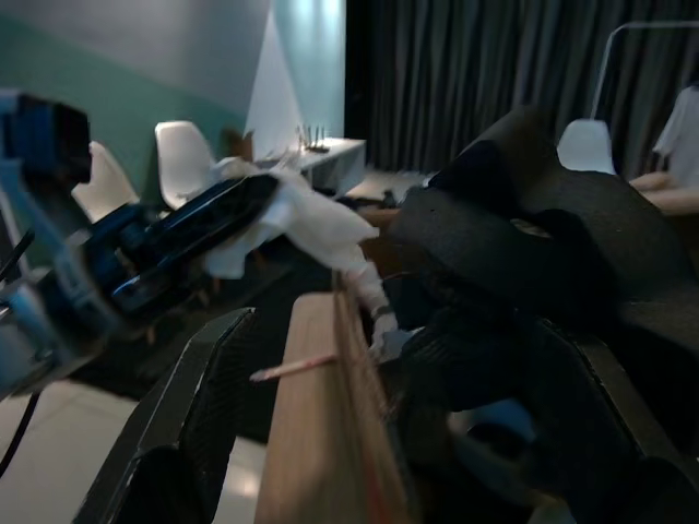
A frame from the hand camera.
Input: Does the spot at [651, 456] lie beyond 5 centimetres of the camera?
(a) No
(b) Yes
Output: (b) Yes
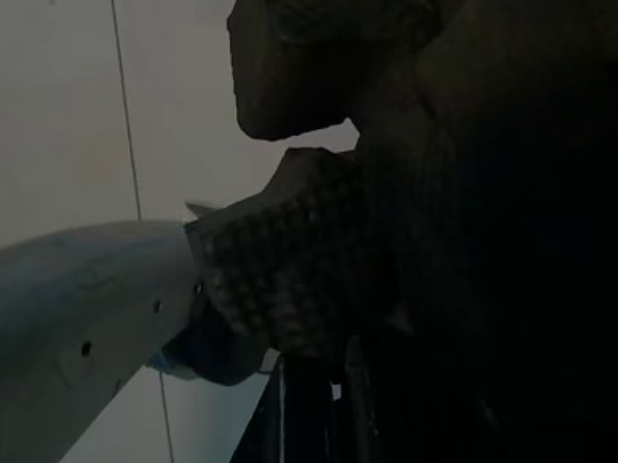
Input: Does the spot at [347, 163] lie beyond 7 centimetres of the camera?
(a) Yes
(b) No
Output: (a) Yes
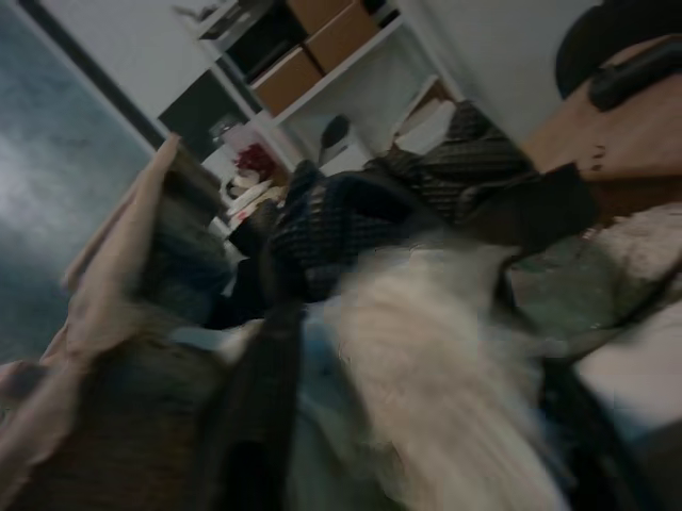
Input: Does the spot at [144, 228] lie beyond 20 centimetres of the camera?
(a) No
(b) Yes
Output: (a) No
